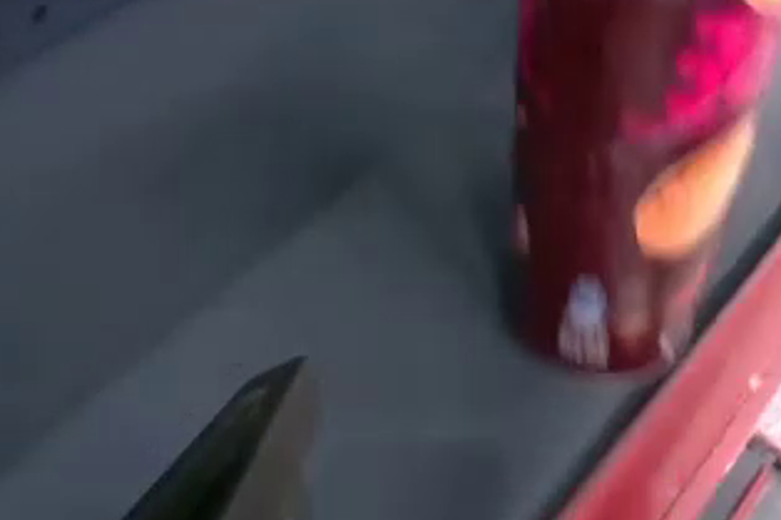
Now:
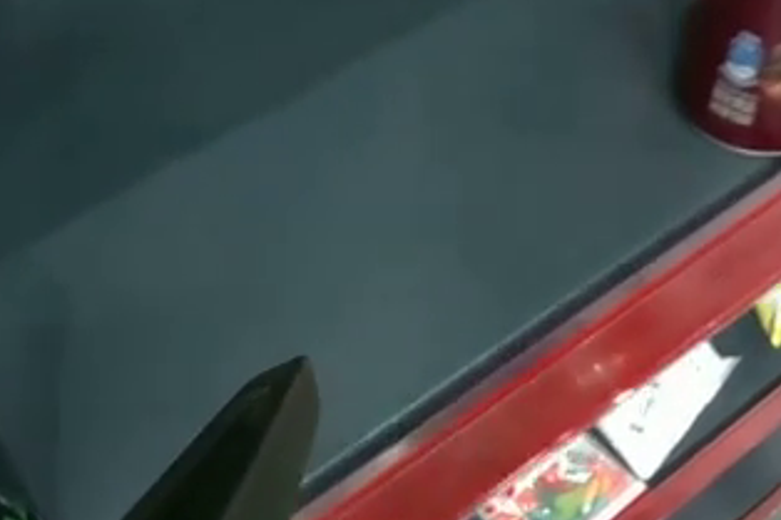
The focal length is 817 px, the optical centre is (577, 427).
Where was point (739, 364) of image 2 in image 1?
hidden
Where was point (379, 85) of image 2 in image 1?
[172, 387]
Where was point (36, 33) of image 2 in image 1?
out of view
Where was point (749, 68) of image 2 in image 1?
[594, 305]
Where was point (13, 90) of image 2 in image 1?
out of view
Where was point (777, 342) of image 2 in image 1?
hidden
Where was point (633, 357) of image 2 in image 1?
out of view
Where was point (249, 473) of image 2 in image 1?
on the gripper
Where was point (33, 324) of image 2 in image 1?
out of view
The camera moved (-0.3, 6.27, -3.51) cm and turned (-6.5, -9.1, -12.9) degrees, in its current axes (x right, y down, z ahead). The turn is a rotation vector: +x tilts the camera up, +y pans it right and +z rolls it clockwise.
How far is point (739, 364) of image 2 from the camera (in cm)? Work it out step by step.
Match in image 1: hidden, so can't triangulate
Estimated depth ≈ 71.4 cm
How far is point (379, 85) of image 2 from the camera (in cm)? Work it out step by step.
Match in image 1: (172, 387)
Lens distortion: small
With the camera's turn undone = (172, 387) rotated by (6.5, 9.1, 12.9) degrees = (345, 227)
Shift in y = 227 − 85 = 142 px
Pixels from centre = 227 − 427 = -200 px
Depth = (focal length × move down − pixels from centre × move ahead) / shift = (817 × 6.27 − (-200) × (-3.51)) / 142 = (5122.59 − 702) / 142 = 4420.59 / 142 = 31.1 cm
